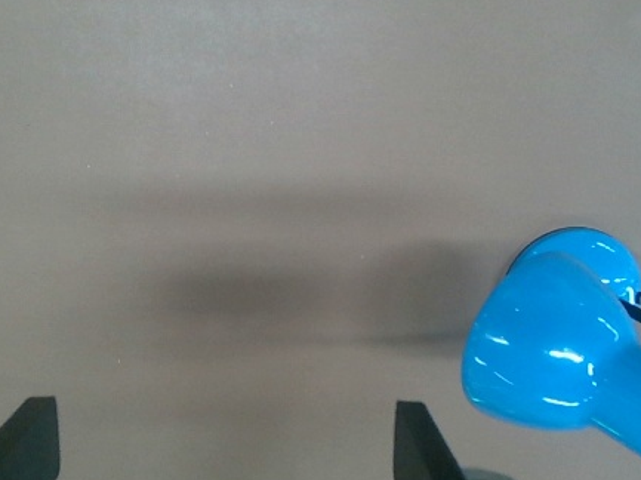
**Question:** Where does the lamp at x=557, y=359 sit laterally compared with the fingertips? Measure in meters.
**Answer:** It's 0.174 m to the right.

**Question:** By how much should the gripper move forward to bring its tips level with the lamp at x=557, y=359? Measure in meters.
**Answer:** I'd say 0.152 m.

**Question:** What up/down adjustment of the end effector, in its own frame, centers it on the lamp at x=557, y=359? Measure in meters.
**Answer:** It's 0.045 m down in the gripper's frame.

